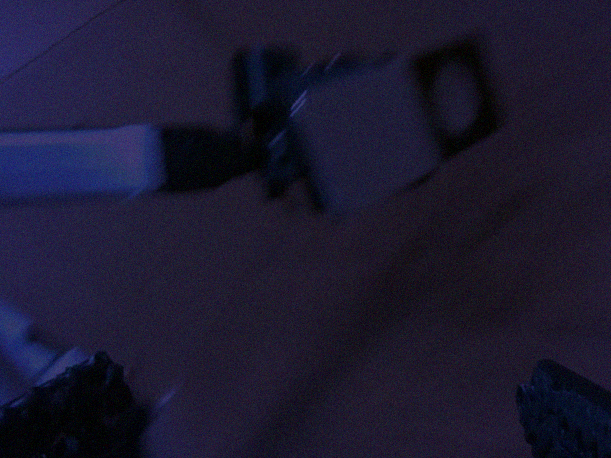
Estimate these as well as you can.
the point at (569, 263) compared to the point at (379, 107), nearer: point at (379, 107)
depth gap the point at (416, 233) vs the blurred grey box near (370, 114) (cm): 27.7
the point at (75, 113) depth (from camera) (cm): 97.4
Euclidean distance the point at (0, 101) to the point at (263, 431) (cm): 91.0
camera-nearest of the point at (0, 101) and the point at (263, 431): point at (263, 431)
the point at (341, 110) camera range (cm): 22.8
